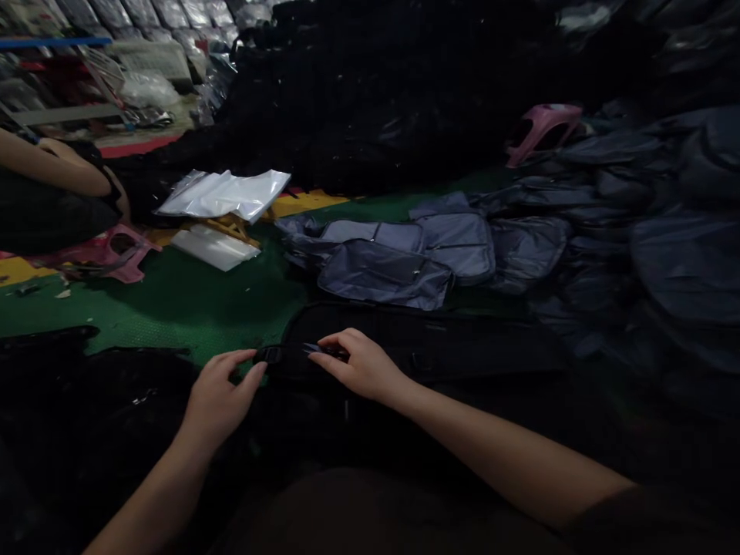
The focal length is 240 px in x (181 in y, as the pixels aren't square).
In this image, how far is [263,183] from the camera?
1.10m

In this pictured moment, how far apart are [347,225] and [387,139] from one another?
737mm

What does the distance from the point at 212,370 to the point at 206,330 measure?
78.3cm

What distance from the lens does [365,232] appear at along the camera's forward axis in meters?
1.17

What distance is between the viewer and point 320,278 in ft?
2.98

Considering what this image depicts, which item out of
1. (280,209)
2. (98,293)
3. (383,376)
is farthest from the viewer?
(280,209)

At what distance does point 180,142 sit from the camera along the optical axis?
4.205ft

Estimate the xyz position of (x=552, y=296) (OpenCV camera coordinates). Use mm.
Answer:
(728, 102, 1118)

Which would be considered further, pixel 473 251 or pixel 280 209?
pixel 280 209

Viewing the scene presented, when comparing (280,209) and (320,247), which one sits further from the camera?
(280,209)

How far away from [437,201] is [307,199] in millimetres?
798

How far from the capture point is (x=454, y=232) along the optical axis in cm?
118.4

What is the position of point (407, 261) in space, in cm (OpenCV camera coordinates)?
(14.0, -8.2, 97.5)

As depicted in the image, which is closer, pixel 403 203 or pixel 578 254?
pixel 578 254

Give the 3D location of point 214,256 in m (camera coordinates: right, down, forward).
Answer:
(-0.773, -0.143, 1.110)

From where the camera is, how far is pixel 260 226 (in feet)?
4.34

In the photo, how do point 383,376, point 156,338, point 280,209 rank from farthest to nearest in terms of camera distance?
point 280,209 → point 156,338 → point 383,376

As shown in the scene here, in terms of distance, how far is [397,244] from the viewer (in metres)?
1.11

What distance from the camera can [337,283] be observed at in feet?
2.97

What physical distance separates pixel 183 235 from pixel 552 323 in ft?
5.89

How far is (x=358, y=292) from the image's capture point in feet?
3.02

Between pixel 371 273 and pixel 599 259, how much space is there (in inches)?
34.04

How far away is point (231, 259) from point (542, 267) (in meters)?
1.33
